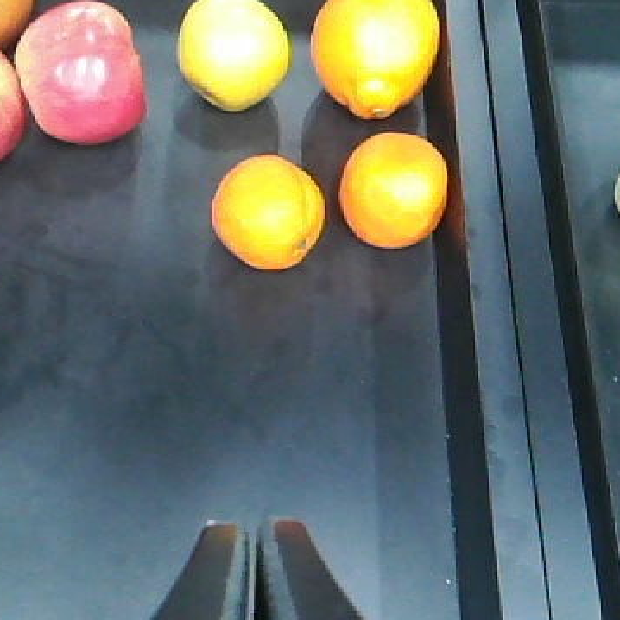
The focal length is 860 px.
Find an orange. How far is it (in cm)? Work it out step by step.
Pixel: (268, 204)
Opposite edges: (225, 177), (311, 246)
Size in the image = sqrt((311 - 225)^2 + (246 - 177)^2) = 110 px
True size: about 7.2 cm
Distance from the camera = focal length * true size / size in the image = 860 * 7.2 / 110 = 56.3 cm
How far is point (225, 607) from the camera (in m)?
0.09
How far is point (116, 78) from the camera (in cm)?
58.2
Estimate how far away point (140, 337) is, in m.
0.57
